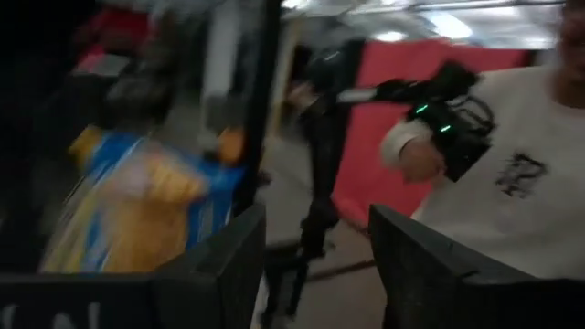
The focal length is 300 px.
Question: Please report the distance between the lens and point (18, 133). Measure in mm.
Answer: 189

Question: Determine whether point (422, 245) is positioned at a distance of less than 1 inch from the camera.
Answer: no

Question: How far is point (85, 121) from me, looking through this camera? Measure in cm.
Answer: 19.9

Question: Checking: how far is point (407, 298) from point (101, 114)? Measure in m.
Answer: 0.222

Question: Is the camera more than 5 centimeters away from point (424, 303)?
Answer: yes

